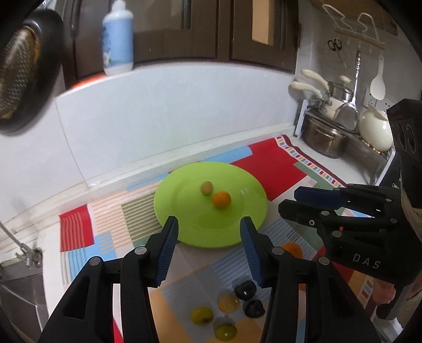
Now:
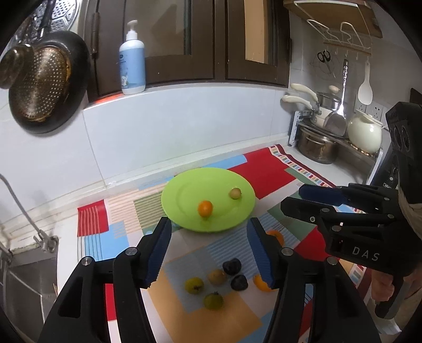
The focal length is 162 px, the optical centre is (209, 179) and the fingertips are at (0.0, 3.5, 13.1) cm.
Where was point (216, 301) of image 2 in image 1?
[229, 331]
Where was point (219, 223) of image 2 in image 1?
[225, 235]
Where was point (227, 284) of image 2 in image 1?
[240, 310]
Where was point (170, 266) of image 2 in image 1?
[171, 290]
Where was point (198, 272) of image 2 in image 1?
[205, 298]
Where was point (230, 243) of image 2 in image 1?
[240, 260]
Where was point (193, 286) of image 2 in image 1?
[201, 318]
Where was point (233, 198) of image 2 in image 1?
[239, 199]
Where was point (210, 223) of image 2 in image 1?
[214, 235]
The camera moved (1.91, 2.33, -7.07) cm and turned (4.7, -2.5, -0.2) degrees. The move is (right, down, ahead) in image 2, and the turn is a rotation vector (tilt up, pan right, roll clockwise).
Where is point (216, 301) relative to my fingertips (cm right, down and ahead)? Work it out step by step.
Same point in image 1: (229, 331)
Lens distortion: too large to triangulate
Depth ≈ 18.1 cm
Right of the camera ≈ 1.1 cm
Down from the camera ≈ 17.2 cm
Offset = (right, down, depth) − fingertips = (1.1, 17.2, 18.1) − (0.0, 3.5, 13.1) = (1.1, 13.7, 5.0) cm
Between the fingers? no
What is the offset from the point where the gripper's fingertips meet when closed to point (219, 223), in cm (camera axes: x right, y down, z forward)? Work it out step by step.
Same point in image 1: (225, 235)
Lens distortion: small
With the camera's turn undone = (225, 235) rotated by (-4.7, 2.5, 0.2) degrees = (233, 251)
Disparity in y = 251 − 223 = 28 px
Pixels from centre = 251 − 179 = 72 px
Depth = (focal length × move down − pixels from centre × move ahead) ÷ disparity = (162 × 2.33 − 72 × (-7.07)) ÷ 28 = (377.46 − (-509.04)) ÷ 28 = 886.5 ÷ 28 = 31.7 cm
Right of the camera ≈ 2.0 cm
Down from the camera ≈ 8.9 cm
Offset = (right, down, depth) − fingertips = (2.0, 8.9, 31.7) − (0.0, 3.5, 13.1) = (2.0, 5.4, 18.6) cm
Between the fingers? no
